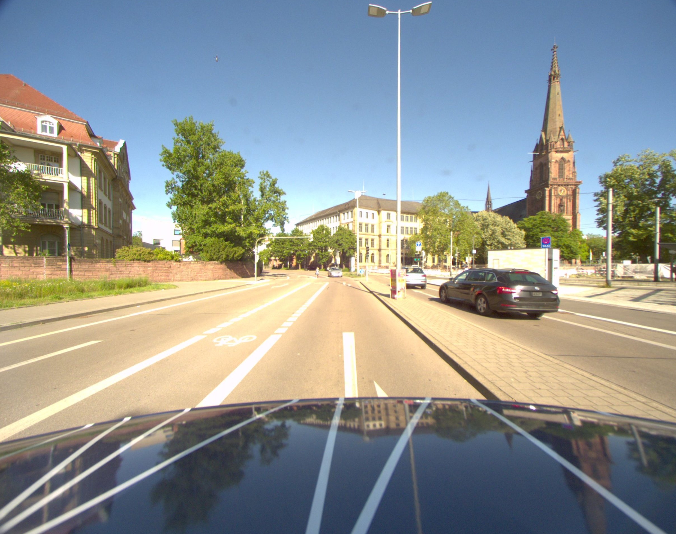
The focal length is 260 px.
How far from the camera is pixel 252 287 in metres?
22.5

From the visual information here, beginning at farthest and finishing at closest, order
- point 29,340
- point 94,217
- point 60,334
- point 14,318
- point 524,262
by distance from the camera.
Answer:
point 94,217, point 524,262, point 14,318, point 60,334, point 29,340

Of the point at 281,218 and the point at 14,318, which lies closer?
the point at 14,318

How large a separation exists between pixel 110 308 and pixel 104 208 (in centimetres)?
3338

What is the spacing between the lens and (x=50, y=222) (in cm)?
2657

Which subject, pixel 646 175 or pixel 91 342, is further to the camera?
pixel 646 175

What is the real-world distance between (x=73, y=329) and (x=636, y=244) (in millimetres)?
64309

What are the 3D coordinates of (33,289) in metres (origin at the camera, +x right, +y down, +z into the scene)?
(-14.35, 1.06, 12.36)

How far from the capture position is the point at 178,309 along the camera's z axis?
11.2 meters

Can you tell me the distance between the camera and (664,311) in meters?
9.39

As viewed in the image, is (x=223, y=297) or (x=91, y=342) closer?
(x=91, y=342)

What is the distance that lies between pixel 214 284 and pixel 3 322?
16.6 meters

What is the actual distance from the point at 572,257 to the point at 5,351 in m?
105

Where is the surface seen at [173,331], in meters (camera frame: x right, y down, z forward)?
(-4.56, 1.80, 7.22)

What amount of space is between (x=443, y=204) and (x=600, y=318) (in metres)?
60.1

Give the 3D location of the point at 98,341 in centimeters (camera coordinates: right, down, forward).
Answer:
(-589, 184, 640)

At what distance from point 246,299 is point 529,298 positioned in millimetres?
12545

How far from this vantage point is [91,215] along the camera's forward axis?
30380mm

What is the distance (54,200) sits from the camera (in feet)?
95.0

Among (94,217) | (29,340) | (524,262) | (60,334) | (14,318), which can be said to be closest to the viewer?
(29,340)

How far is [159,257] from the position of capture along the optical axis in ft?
82.6

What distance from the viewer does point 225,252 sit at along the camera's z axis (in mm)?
31744

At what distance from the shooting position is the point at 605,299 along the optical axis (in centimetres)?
1315
